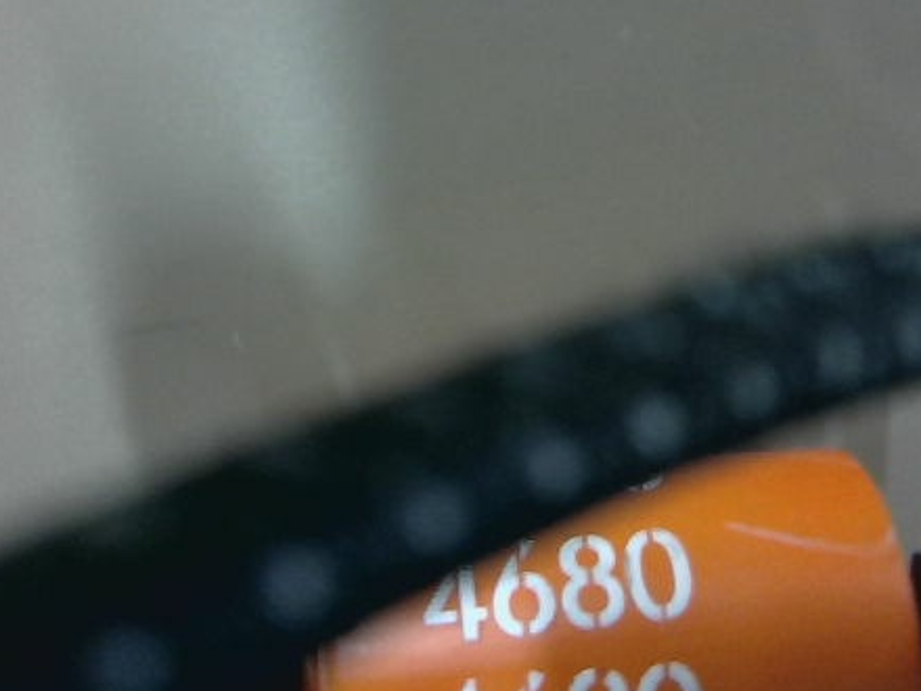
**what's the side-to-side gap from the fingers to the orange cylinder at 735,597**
15 mm to the right

